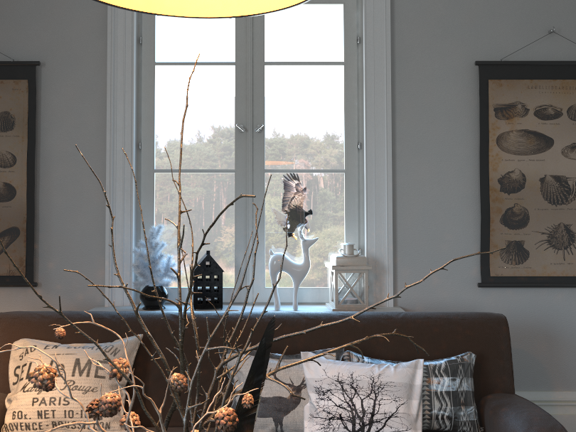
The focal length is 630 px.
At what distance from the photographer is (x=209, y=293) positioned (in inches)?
120

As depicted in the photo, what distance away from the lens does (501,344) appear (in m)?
2.58

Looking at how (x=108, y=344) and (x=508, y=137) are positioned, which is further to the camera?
(x=508, y=137)

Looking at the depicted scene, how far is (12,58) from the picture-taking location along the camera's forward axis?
3.13 meters

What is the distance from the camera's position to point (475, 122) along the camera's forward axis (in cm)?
319

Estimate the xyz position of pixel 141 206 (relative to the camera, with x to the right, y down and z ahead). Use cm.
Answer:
(-75, -5, 322)

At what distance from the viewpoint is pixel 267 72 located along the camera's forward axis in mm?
3223

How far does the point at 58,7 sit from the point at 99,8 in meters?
0.21

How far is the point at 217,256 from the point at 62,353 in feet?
3.34

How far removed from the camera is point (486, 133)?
314 centimetres

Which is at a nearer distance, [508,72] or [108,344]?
[108,344]

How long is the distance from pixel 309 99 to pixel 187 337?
138 centimetres

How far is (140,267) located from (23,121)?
0.95 metres

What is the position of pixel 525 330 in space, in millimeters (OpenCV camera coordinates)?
(1191, 576, 3185)

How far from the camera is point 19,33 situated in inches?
125

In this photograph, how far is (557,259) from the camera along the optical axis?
124 inches

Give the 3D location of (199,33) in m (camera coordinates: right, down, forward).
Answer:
(-0.45, -0.93, 3.22)

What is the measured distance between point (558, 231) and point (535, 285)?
11.3 inches

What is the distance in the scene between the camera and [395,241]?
3.18m

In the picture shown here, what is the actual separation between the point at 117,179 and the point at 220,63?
31.0 inches

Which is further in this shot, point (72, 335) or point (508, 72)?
point (508, 72)
